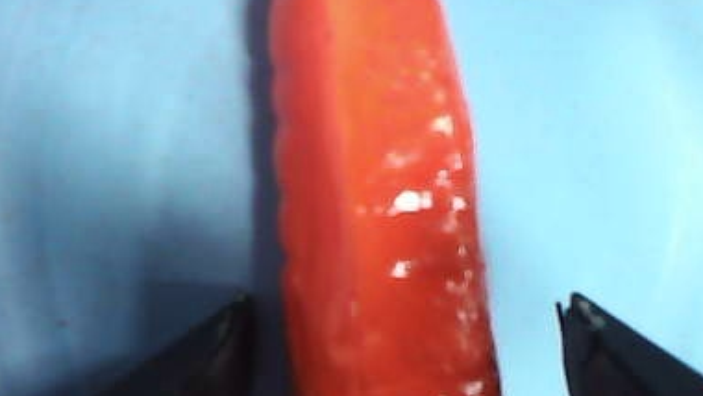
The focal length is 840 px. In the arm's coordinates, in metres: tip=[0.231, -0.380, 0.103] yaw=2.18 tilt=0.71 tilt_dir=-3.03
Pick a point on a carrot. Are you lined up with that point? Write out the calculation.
Carrot: pixel (380, 191)
Spot straight below the gripper: (409, 324)
Gap right in the image ≈ -0.011 m
Gap up in the image ≈ 0.017 m
Image right, in the arm's axes = (cos(yaw), sin(yaw)) = (cos(2.18), sin(2.18)) = (-0.572, 0.820)
Image up, in the arm's axes = (-sin(yaw), cos(yaw)) = (-0.820, -0.572)
Move = gap right × image right + gap up × image up = -0.011 × (-0.572, 0.820) + 0.017 × (-0.820, -0.572) = (-0.008, -0.019) m
Target = tip + move = (0.231, -0.380) + (-0.008, -0.019) = (0.223, -0.399) m
Distance to move = √((-0.008)² + (-0.019)²) = 0.021 m
Lined up (within 0.02 m)? 0.021 ≥ 0.02, so no
